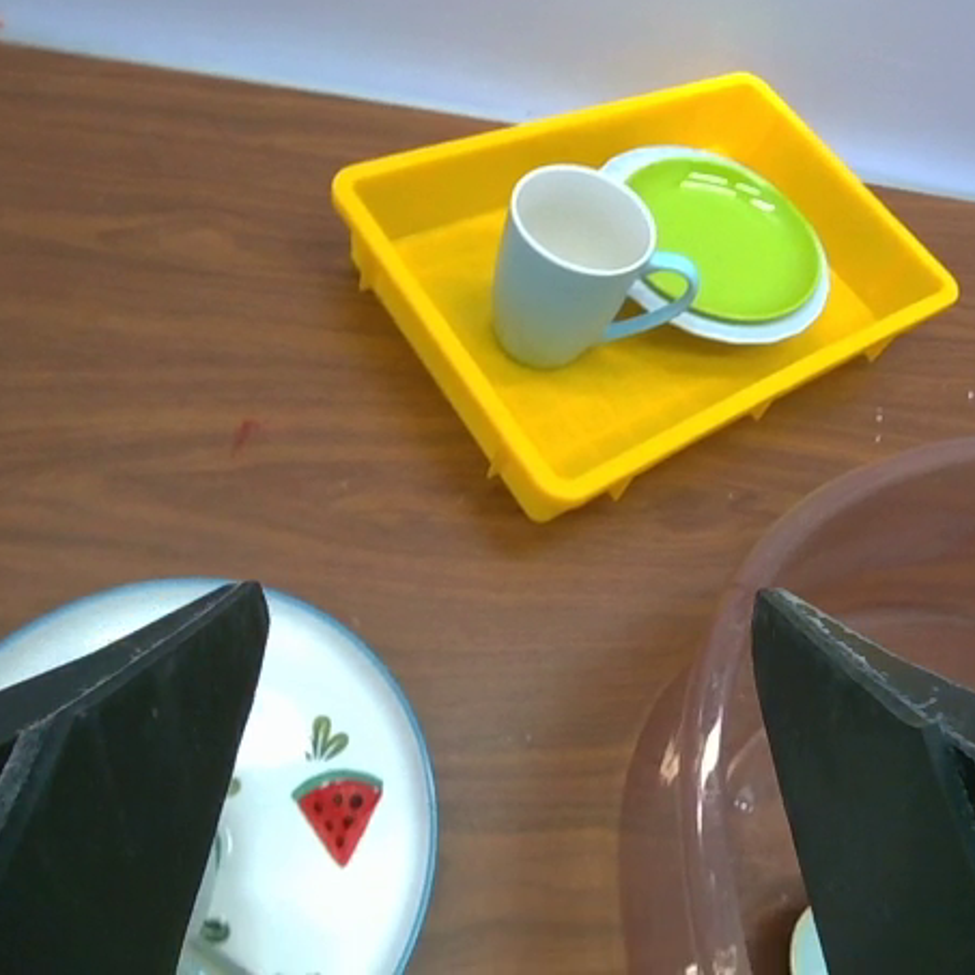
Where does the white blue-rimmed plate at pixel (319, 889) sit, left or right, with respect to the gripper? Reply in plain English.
Measured against the claw, the white blue-rimmed plate at pixel (319, 889) lies left.
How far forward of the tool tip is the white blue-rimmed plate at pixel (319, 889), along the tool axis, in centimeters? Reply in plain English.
Moving straight along its axis, the tool tip reaches the level of the white blue-rimmed plate at pixel (319, 889) after 1.3cm.
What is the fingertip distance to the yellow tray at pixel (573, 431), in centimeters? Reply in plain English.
Measured from the fingertips, the yellow tray is 37.2cm away.
